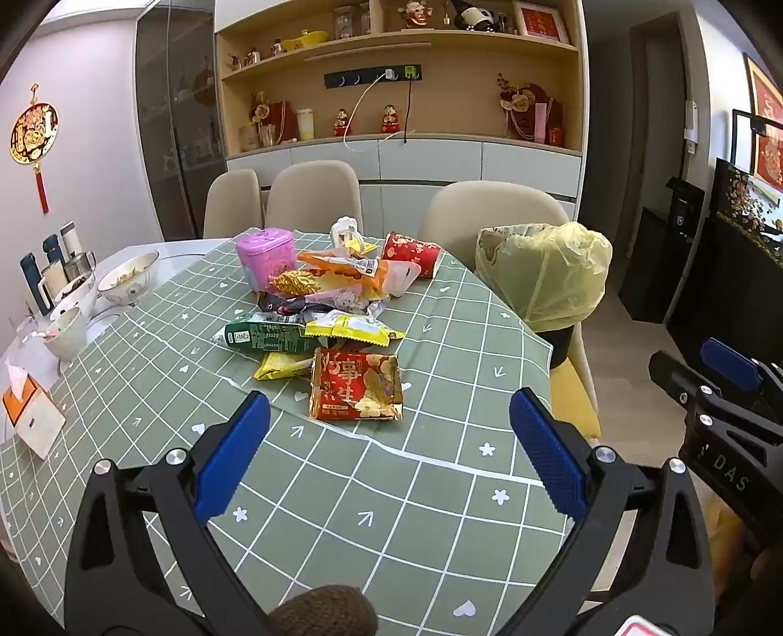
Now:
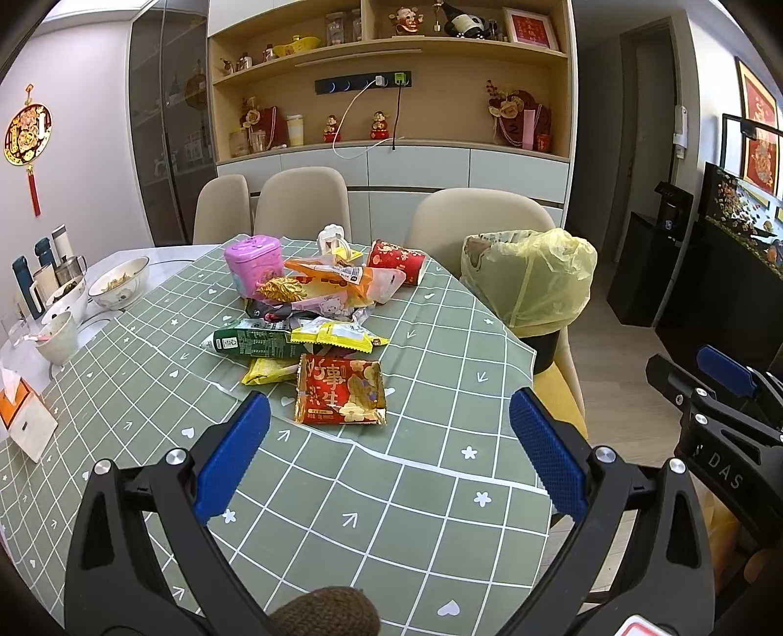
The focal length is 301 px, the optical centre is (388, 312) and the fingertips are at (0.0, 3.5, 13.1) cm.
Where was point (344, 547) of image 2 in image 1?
[359, 547]
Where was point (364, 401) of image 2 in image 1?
[380, 396]
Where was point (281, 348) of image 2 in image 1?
[295, 341]
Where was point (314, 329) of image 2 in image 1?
[329, 322]
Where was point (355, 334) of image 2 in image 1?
[371, 328]
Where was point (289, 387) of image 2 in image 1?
[303, 382]
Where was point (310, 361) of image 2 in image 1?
[324, 355]
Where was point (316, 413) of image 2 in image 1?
[331, 408]
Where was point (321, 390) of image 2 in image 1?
[336, 385]
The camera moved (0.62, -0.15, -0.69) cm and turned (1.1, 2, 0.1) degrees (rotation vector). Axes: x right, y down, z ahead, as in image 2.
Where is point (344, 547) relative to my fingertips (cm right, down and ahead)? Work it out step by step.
Match in image 1: (359, 547)
Lens distortion: too large to triangulate
Estimated depth ≈ 17.5 cm
Right of the camera ≈ -3.4 cm
Down from the camera ≈ 17.9 cm
Offset = (right, down, depth) − fingertips = (-3.4, 17.9, 17.5) − (0.0, 3.5, 13.1) = (-3.4, 14.4, 4.4) cm
Would the fingertips close on that exact spot? no
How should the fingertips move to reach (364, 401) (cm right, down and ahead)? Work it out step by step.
Match in image 1: (380, 396)
Lens distortion: small
Without the rotation = (380, 396) rotated by (-1.1, -2, -0.1) degrees = (370, 402)
Shift in x = 370 − 364 = 6 px, too small to triangulate
Estimated depth ≈ 27.8 cm
Right of the camera ≈ -2.3 cm
Down from the camera ≈ 8.5 cm
Offset = (right, down, depth) − fingertips = (-2.3, 8.5, 27.8) − (0.0, 3.5, 13.1) = (-2.3, 5.0, 14.7) cm
Would the fingertips close on that exact spot? no
